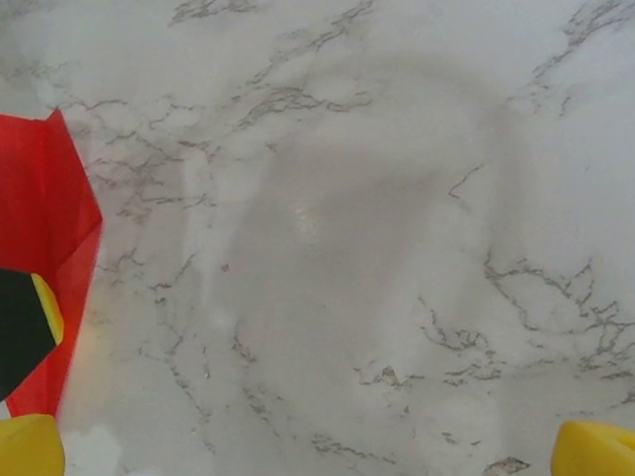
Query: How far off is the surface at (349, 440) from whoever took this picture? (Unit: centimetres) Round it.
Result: About 17cm.
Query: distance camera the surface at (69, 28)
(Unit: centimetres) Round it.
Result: I'd estimate 33cm.
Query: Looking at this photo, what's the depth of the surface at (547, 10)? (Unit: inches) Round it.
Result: Maybe 7in.
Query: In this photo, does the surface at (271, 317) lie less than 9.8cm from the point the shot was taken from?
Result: Nope.
